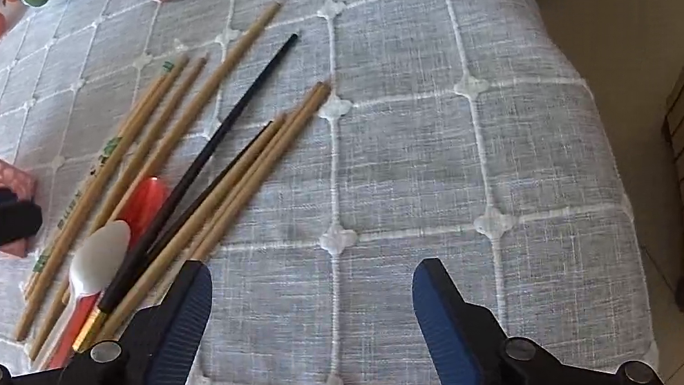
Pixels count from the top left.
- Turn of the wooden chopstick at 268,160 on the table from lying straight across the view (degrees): 53
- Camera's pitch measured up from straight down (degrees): 24
